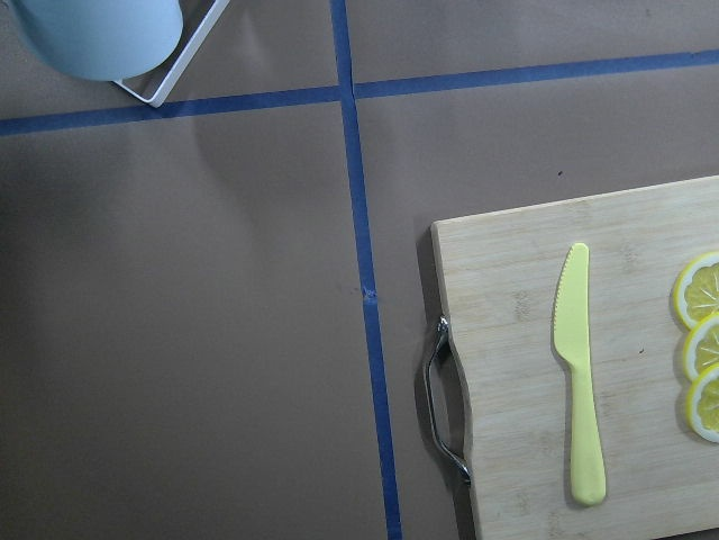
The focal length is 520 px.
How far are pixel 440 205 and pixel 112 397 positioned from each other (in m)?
0.252

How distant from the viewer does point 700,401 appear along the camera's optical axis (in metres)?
0.350

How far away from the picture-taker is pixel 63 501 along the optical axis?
1.140ft

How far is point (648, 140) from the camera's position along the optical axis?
13.92 inches

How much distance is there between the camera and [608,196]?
0.342 meters

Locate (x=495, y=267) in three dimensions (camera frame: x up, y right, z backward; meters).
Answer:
(0.004, 0.089, -0.341)

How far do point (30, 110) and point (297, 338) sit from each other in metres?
0.224

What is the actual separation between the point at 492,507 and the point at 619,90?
0.294 metres

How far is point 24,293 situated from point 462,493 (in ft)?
1.056

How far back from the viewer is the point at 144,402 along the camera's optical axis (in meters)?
0.347

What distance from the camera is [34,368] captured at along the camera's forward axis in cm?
34.2

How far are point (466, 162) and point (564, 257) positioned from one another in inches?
3.51

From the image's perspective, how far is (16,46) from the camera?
330mm

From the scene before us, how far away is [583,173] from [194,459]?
0.325 meters

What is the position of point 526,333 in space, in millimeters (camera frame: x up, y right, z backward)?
(-40, 110, -344)

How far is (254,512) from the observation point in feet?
1.167

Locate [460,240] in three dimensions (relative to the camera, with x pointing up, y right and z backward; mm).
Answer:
(21, 65, -339)

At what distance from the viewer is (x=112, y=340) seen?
1.127 ft
